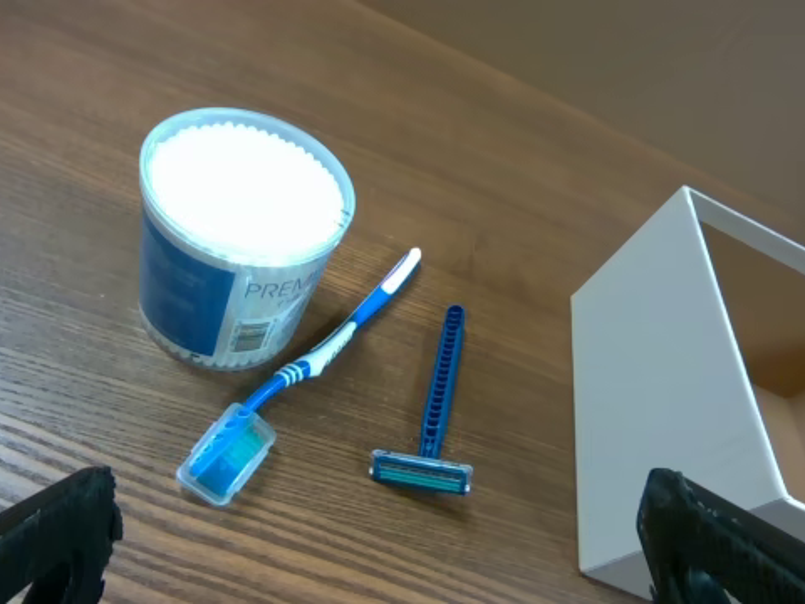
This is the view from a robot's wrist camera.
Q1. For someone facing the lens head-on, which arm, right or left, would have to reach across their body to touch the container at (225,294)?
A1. left

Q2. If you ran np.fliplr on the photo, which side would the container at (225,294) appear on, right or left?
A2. right

